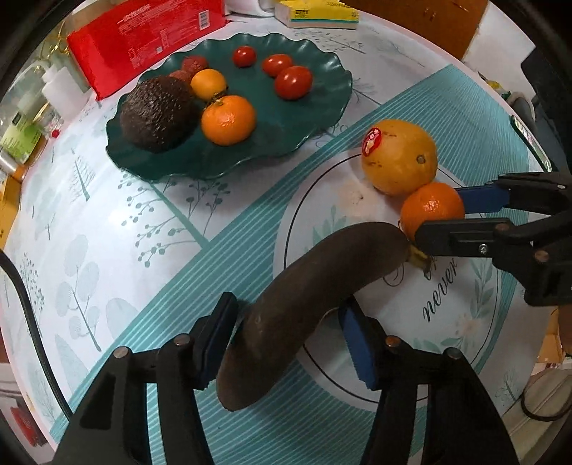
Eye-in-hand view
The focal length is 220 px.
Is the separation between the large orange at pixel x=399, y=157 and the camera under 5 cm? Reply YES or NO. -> NO
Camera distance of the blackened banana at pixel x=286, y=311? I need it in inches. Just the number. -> 3.6
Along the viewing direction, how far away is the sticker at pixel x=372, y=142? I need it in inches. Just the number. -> 4.5
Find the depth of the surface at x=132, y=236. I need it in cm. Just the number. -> 13.6
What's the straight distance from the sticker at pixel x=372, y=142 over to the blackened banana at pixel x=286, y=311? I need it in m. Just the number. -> 0.106
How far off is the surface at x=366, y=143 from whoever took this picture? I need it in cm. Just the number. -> 11.9
